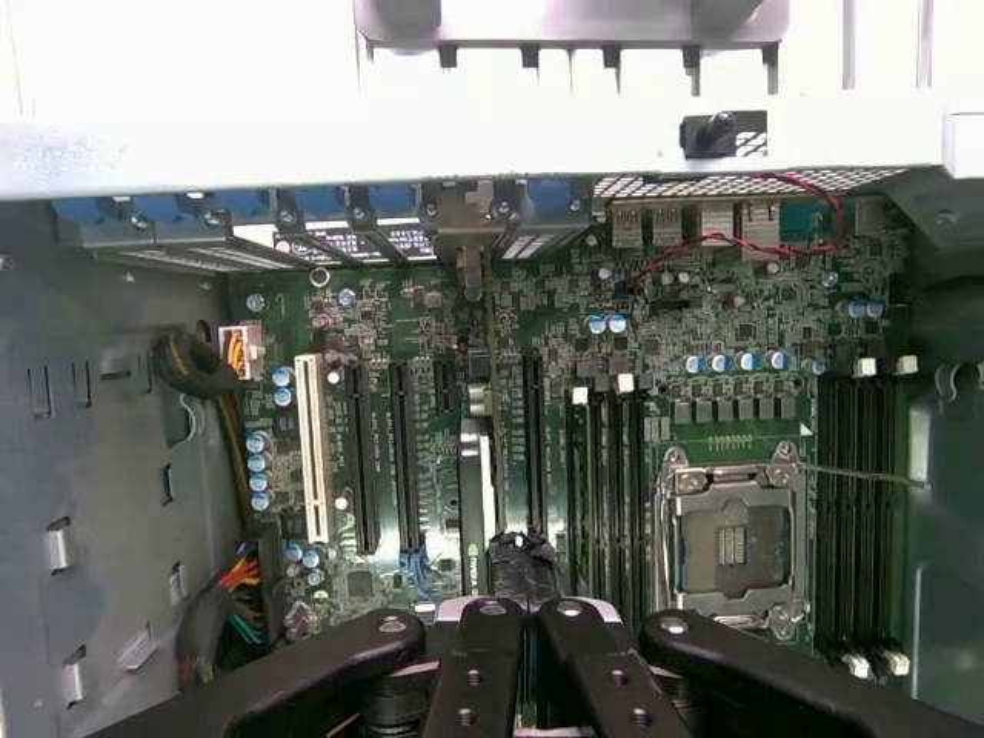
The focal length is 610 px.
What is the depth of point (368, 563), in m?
0.290
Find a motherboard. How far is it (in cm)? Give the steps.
Location: (600, 411)
Edge pixels: (246, 428), (843, 428)
Size in the image = 843 − 246 = 597 px
True size ≈ 28.6 cm
Depth = focal length × true size ÷ size in the image = 610 × 28.6 ÷ 597 = 29.2 cm
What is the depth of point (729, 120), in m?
0.126
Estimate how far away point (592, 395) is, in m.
0.274
